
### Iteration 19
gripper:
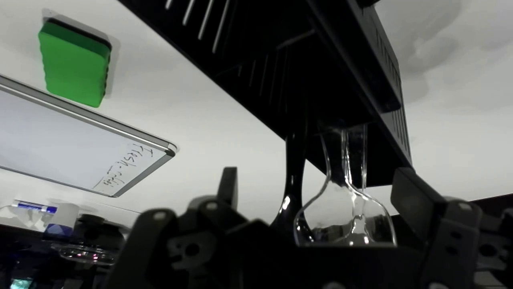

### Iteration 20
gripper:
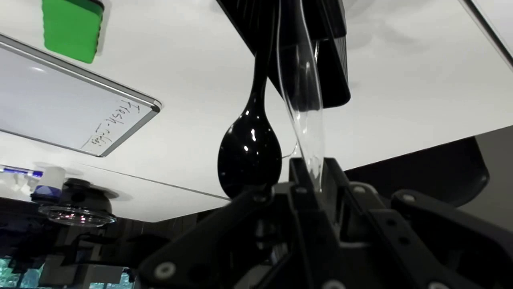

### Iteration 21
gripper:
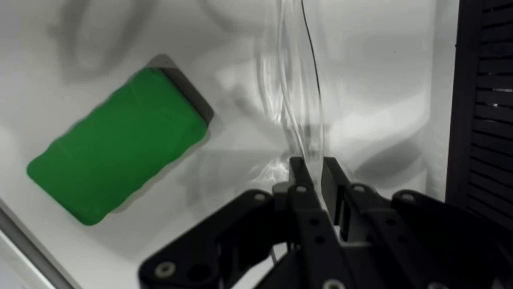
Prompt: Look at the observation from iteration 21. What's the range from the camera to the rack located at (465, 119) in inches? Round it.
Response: Around 9 inches

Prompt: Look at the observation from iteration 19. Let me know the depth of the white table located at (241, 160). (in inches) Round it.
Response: Around 19 inches

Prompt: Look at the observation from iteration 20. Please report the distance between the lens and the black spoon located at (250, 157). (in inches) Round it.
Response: Around 9 inches

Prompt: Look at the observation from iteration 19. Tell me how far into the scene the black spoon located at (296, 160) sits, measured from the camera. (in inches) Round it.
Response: Around 7 inches

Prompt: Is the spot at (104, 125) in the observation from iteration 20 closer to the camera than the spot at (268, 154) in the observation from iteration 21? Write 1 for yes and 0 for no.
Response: 0

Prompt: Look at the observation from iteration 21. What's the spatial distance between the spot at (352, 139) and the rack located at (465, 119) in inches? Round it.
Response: Around 3 inches

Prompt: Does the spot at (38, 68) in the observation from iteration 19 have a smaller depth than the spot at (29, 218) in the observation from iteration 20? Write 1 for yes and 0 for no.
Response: 1

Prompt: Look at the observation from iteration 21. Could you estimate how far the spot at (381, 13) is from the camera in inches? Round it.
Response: Around 8 inches

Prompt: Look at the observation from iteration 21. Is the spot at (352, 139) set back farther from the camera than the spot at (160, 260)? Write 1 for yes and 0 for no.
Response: 1

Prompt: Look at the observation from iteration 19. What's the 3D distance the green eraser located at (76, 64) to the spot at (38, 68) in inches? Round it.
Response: Around 3 inches

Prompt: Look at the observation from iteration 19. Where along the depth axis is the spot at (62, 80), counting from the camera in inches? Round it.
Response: Around 12 inches

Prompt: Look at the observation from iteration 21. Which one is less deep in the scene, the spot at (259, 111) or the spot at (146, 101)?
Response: The spot at (146, 101)

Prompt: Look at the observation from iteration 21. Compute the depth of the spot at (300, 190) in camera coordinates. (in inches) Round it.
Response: Around 5 inches

